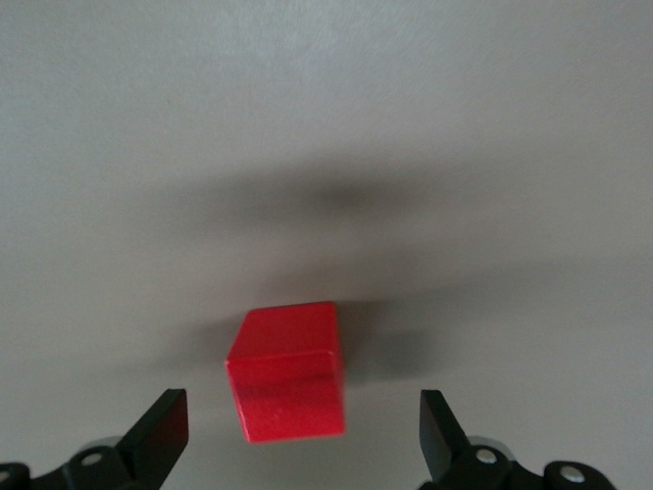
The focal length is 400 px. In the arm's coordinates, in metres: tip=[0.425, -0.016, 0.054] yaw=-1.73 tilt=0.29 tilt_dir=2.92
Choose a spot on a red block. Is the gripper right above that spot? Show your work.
Red block: pixel (284, 359)
Spot straight below the gripper: (308, 366)
Gap right in the picture: about -0.012 m
Gap up in the picture: about 0.003 m
Picture right, in the arm's axes = (cos(yaw), sin(yaw)) = (cos(-1.73), sin(-1.73)) = (-0.159, -0.987)
Picture up, in the arm's axes = (-sin(yaw), cos(yaw)) = (0.987, -0.159)
Move = gap right * picture right + gap up * picture up = -0.012 * (-0.159, -0.987) + 0.003 * (0.987, -0.159) = (0.005, 0.011) m
New position = tip + move = (0.425, -0.016) + (0.005, 0.011) = (0.430, -0.005) m
Length of the move = sqrt(0.005^2 + 0.011^2) = 0.012 m
Lined up (within 0.02 m)? 0.012 < 0.02, so yes
